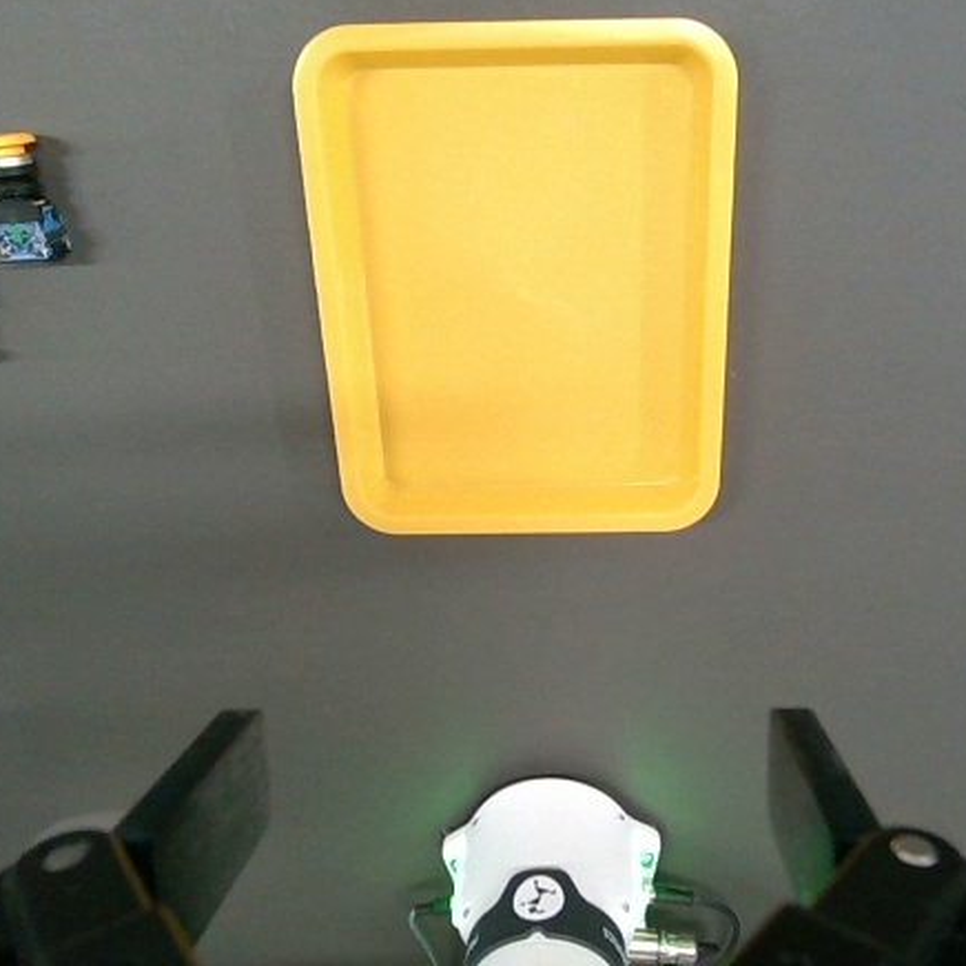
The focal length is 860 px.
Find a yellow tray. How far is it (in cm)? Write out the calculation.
Location: (519, 180)
Opposite edges: (515, 24), (522, 531)
Size in the image = sqrt((522 - 515)**2 + (531 - 24)**2) = 507 px
Actual size ~ 33.1 cm
Depth = focal length * actual size / size in the image = 860 * 33.1 / 507 = 56.1 cm
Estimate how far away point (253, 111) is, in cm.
54.5
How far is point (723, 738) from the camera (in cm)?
71.2
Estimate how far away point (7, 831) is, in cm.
76.4
